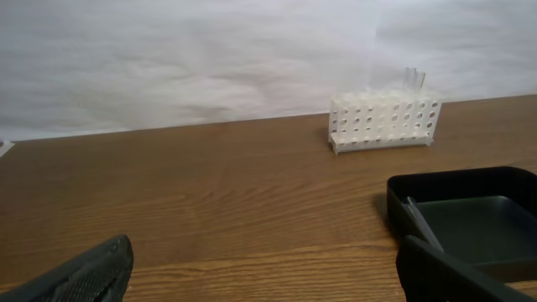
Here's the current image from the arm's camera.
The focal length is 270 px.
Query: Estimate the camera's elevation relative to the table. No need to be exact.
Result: ~25 centimeters
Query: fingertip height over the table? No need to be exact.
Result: ~17 centimeters
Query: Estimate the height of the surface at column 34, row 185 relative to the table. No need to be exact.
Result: ~0 centimeters
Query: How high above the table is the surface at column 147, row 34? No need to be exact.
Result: ~20 centimeters
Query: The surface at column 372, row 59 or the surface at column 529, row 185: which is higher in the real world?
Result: the surface at column 372, row 59
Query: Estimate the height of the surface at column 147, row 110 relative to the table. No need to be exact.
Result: ~5 centimeters
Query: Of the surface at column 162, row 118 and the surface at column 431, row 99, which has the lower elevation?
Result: the surface at column 162, row 118
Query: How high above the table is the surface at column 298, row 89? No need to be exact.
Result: ~6 centimeters
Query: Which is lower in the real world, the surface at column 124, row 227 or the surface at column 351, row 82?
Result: the surface at column 124, row 227
